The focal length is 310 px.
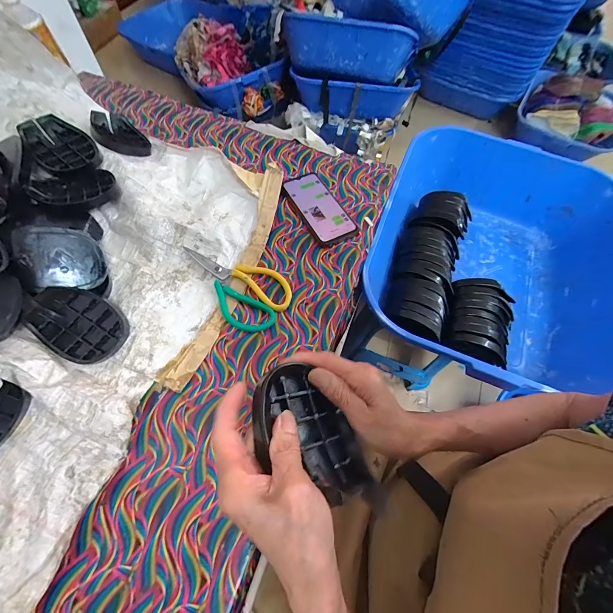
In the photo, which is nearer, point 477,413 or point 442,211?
point 477,413

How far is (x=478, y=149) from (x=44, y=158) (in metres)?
0.941

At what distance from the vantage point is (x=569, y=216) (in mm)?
820

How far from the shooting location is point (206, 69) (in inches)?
62.64

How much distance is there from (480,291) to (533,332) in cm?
20.5

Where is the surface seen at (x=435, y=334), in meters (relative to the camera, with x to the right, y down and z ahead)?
(0.260, 0.057, 0.624)

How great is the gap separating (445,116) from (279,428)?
8.085 feet

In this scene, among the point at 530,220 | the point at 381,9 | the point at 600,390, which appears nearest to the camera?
the point at 600,390

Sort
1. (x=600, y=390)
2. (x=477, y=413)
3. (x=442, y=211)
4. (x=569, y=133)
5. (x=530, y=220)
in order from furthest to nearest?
1. (x=569, y=133)
2. (x=530, y=220)
3. (x=442, y=211)
4. (x=600, y=390)
5. (x=477, y=413)

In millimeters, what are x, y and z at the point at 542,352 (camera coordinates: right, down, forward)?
(535, 105, 700)

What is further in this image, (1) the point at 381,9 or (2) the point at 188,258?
(1) the point at 381,9

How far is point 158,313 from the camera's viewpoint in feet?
1.471

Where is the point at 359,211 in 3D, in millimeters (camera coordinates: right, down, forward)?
(97, -174, 567)

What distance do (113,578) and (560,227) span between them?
3.722ft

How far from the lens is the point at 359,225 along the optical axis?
0.546 meters

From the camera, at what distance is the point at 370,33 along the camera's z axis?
1.385 meters

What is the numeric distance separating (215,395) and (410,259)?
1.655 ft

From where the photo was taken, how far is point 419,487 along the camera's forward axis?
0.361 meters

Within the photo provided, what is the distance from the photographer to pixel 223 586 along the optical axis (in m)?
0.318

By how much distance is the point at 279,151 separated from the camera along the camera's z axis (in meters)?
0.616

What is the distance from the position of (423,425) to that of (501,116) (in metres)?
2.549

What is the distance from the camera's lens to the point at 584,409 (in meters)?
0.338

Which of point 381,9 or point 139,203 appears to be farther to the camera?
point 381,9
